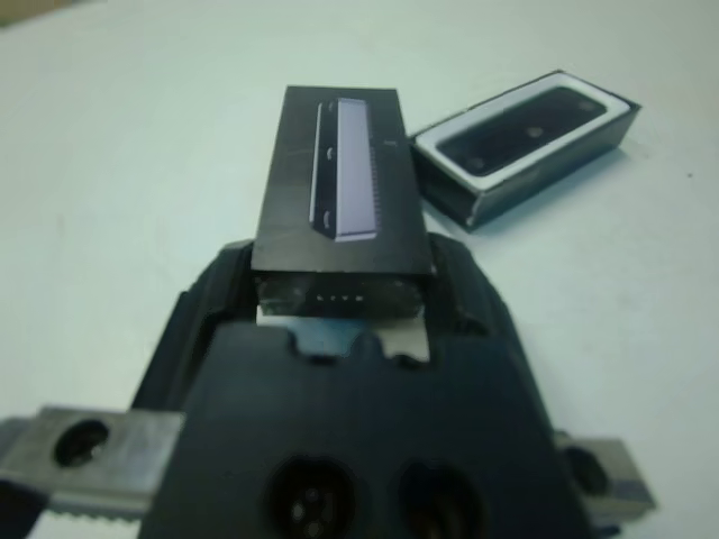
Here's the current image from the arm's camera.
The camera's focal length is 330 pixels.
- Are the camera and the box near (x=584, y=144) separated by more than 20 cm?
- no
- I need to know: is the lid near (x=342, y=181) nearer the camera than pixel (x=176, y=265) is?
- yes
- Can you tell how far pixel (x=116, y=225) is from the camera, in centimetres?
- 17 cm
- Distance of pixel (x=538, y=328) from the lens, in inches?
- 4 in
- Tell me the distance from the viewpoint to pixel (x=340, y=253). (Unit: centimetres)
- 10 cm
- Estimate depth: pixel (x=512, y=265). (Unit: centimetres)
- 13 cm
